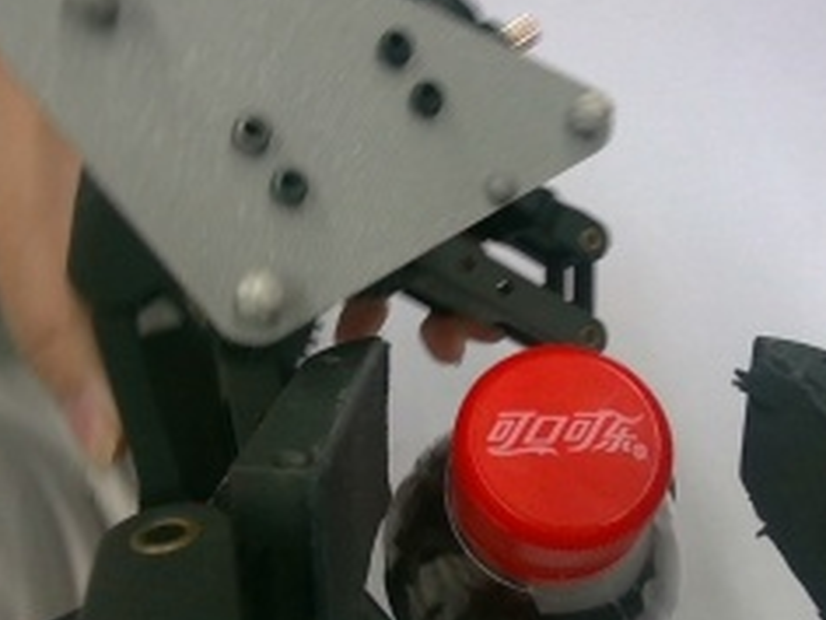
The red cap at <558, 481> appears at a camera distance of 10.6 cm.
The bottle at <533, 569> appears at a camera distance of 11.2 cm.
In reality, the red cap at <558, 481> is 3.1 cm wide.
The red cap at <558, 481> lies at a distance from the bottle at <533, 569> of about 1.5 cm.
